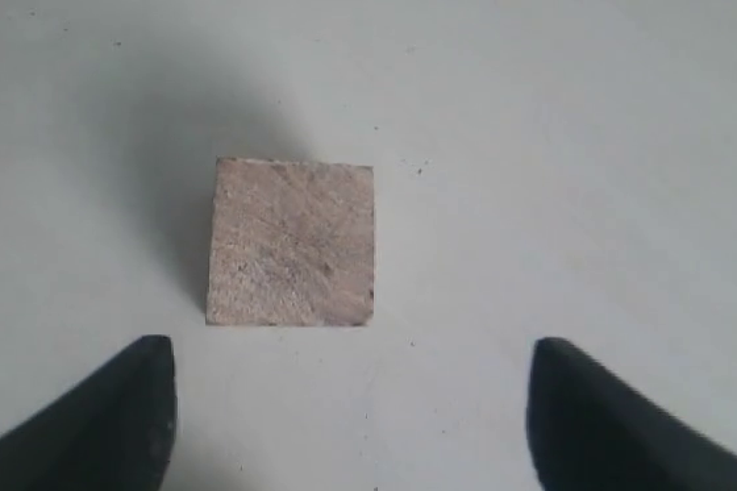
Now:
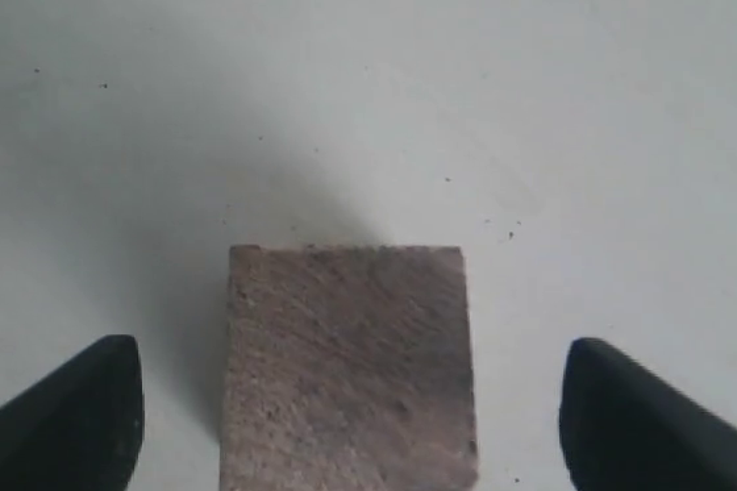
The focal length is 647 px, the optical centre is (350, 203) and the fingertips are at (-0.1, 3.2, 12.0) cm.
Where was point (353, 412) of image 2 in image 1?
[295, 269]
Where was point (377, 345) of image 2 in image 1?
[312, 227]
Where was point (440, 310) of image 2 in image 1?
[355, 207]
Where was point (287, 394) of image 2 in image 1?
[252, 255]
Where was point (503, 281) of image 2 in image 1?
[412, 202]
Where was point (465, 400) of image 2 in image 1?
[368, 265]
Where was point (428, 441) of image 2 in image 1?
[343, 289]
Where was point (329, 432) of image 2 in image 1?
[279, 281]
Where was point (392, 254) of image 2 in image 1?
[326, 168]
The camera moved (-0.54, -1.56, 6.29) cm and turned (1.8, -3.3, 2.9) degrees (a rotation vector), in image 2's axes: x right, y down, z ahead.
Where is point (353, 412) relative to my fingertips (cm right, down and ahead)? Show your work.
In image 1: (295, 269)
Lens distortion: small
With the camera's turn undone = (295, 269) rotated by (-1.8, 3.3, -2.9) degrees = (336, 291)
Disparity in y = 291 − 412 = -121 px
Pixels from centre = 291 − 203 = 88 px
Depth = (focal length × move down − pixels from centre × move ahead) / disparity = (647 × (-1.56) − 88 × 6.29) / (-121) = (-1009.32 − 553.52) / (-121) = -1562.84 / (-121) = 12.9 cm
Right of the camera = (x − centre x) × depth / focal length = (353 − 350) × 12.9 / 647 = 0.1 cm
Down from the camera = (y − centre y) × depth / focal length = (412 − 203) × 12.9 / 647 = 4.2 cm
From the fingertips = (right, down, depth) − fingertips = (0.1, 4.2, 12.9) − (-0.1, 3.2, 12.0) = (0.2, 1.0, 0.9) cm
Between the fingers? maybe
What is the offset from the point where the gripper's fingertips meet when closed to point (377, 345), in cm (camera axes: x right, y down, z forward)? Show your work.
In image 1: (312, 227)
Lens distortion: small
With the camera's turn undone = (312, 227) rotated by (-1.8, 3.3, -2.9) degrees = (351, 248)
Disparity in y = 248 − 345 = -97 px
Pixels from centre = 248 − 203 = 45 px
Depth = (focal length × move down − pixels from centre × move ahead) / disparity = (647 × (-1.56) − 45 × 6.29) / (-97) = (-1009.32 − 283.05) / (-97) = -1292.37 / (-97) = 13.3 cm
Right of the camera = (x − centre x) × depth / focal length = (377 − 350) × 13.3 / 647 = 0.6 cm
Down from the camera = (y − centre y) × depth / focal length = (345 − 203) × 13.3 / 647 = 2.9 cm
From the fingertips = (right, down, depth) − fingertips = (0.6, 2.9, 13.3) − (-0.1, 3.2, 12.0) = (0.7, -0.3, 1.3) cm
Between the fingers? maybe
